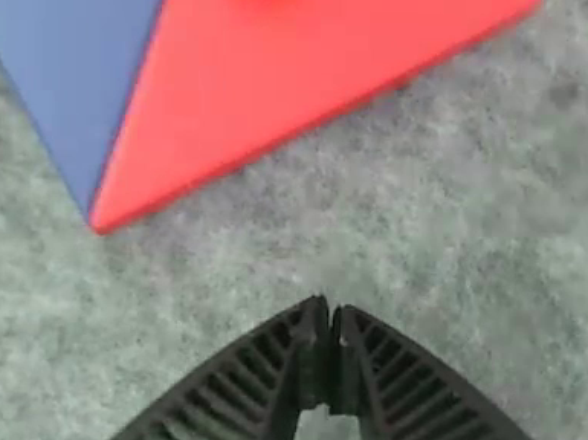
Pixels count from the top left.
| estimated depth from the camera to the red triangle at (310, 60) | 13.1 cm |
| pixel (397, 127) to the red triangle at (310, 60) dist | 2.3 cm |
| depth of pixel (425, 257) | 13.8 cm |
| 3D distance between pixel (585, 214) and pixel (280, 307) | 6.5 cm |
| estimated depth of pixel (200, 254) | 13.8 cm |
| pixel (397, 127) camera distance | 14.0 cm |
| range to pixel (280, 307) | 13.7 cm |
